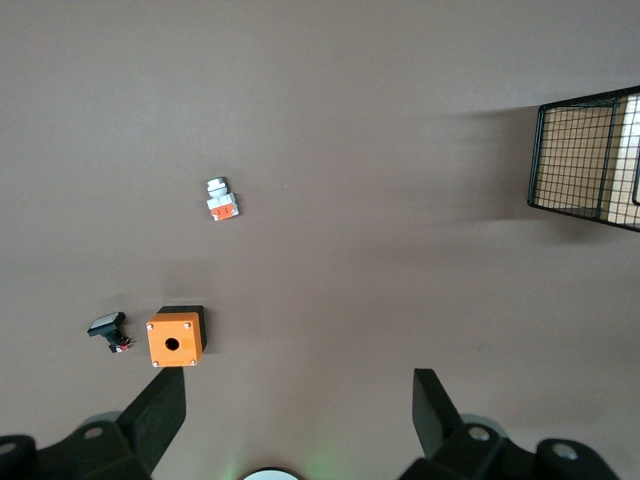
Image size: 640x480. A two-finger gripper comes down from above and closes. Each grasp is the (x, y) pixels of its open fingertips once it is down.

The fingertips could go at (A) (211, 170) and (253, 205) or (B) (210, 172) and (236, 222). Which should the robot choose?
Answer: B

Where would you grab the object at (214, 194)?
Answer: [[204, 203], [240, 192]]

